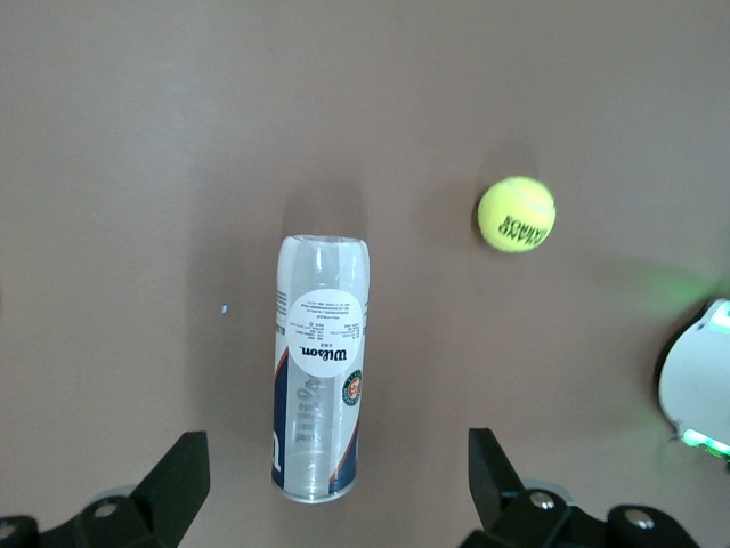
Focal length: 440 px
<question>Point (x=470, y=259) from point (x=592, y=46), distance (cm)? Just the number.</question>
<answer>24.8</answer>
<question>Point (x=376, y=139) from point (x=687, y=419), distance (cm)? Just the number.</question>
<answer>48.2</answer>
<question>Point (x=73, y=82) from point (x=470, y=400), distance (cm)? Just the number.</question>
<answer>45.2</answer>
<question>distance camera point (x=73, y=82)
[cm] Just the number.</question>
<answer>32.0</answer>
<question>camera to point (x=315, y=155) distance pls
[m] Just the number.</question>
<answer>0.380</answer>
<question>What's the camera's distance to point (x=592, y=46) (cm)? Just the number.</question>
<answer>44.0</answer>
